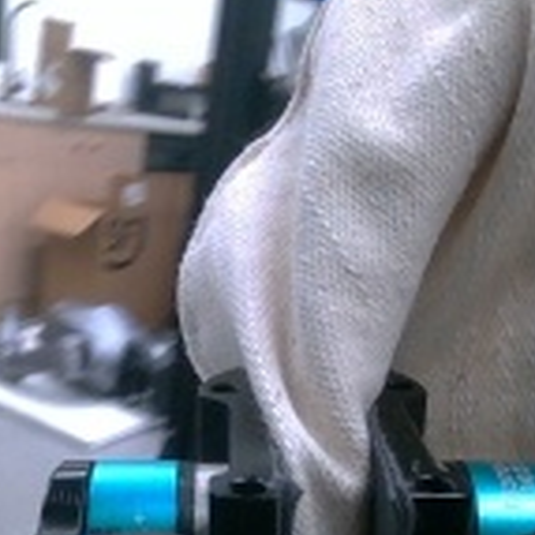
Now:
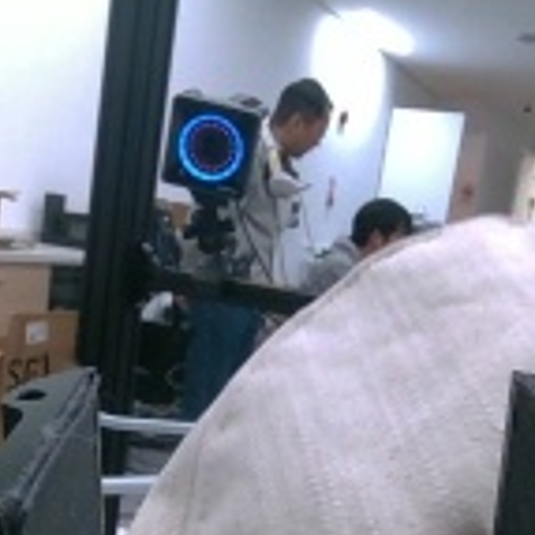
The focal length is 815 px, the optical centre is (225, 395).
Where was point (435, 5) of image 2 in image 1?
out of view
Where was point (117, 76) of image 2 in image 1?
out of view
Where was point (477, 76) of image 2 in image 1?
out of view
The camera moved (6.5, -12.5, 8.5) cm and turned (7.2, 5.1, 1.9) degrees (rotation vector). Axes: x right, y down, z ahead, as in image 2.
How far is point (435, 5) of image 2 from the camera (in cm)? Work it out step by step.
Same point in image 1: out of view, so can't triangulate
Estimated depth ≈ 554.4 cm
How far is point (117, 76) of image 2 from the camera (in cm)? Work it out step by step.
Same point in image 1: out of view, so can't triangulate
Estimated depth ≈ 129.6 cm
